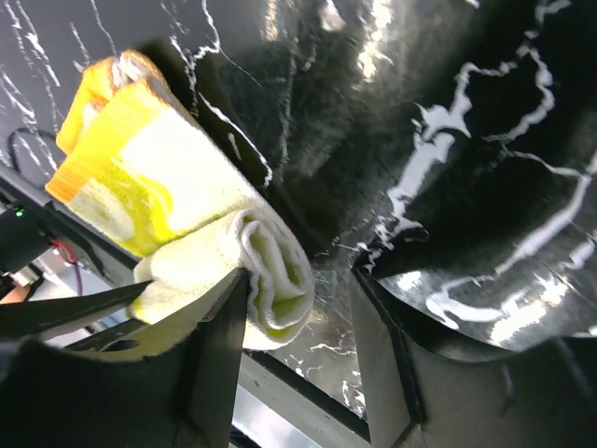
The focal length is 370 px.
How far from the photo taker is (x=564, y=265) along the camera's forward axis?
93 millimetres

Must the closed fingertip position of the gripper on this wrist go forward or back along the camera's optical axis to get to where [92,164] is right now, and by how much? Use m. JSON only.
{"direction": "forward", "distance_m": 0.024}

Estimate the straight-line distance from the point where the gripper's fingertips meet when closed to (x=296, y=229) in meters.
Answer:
0.019

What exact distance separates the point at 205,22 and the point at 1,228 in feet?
1.379

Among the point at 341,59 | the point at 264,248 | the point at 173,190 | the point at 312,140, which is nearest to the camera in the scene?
the point at 341,59

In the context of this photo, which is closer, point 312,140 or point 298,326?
point 312,140

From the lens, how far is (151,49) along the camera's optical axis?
0.422 feet

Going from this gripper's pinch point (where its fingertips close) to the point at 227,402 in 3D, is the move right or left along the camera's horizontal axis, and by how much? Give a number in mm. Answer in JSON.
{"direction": "left", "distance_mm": 20}

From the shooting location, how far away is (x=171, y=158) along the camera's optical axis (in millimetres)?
146

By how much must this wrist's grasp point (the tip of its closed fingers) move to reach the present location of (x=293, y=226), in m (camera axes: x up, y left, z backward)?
(0.020, 0.002, -0.003)

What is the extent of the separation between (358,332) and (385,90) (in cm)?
8.0

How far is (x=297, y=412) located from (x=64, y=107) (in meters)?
0.317

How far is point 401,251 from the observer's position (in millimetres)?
125

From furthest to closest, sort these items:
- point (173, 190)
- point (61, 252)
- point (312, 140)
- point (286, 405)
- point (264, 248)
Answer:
point (61, 252) > point (286, 405) > point (173, 190) > point (264, 248) > point (312, 140)

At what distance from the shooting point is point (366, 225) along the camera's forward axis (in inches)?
4.98

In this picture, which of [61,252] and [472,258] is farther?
[61,252]

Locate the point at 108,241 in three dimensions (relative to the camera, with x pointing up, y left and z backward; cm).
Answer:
(-1.3, 19.6, -36.8)

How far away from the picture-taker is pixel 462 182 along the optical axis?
3.73 inches

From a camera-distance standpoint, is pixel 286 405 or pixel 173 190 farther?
pixel 286 405

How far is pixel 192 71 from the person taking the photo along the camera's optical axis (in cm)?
12.5

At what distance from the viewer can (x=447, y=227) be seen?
107mm

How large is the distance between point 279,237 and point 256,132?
0.041 m

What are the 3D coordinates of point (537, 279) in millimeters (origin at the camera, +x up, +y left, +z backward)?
(-14, -66, -101)

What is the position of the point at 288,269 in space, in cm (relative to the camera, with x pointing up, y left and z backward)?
(-1.7, 0.5, -14.9)

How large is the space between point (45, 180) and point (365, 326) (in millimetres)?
347

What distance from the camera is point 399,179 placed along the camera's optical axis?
0.105 metres

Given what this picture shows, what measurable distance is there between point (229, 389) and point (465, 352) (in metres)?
0.071
